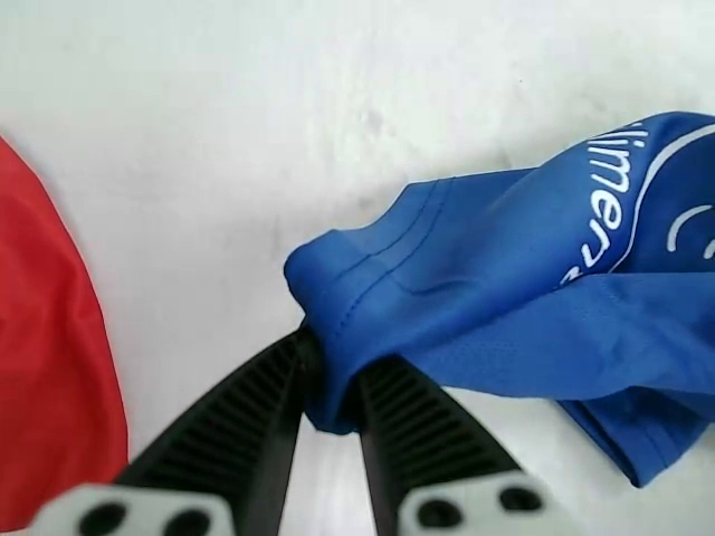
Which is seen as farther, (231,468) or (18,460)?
(18,460)

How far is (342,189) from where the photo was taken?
0.785 ft

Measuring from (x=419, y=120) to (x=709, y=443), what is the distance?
0.178 m

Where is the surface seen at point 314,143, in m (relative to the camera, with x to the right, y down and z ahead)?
(-0.021, -0.061, 0.247)

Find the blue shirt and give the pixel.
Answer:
(503, 280)

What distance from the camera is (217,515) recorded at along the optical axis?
70 mm

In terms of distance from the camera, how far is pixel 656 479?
0.191 meters

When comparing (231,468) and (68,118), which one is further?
(68,118)

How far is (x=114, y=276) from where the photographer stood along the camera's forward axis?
0.253 meters

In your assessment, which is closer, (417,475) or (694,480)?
(417,475)

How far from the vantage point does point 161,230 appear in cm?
25.3

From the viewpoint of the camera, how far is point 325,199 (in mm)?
240

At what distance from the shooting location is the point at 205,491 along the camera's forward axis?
0.080 meters

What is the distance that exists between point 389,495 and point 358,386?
0.035 meters

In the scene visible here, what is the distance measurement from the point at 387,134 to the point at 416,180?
2.8 centimetres

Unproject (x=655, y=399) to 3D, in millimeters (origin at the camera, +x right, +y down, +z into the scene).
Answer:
(106, 47, 180)

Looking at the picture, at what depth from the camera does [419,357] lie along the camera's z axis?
12.9cm

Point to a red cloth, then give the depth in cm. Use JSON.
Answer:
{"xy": [45, 370], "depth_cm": 23.4}

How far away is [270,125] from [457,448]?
0.204 meters
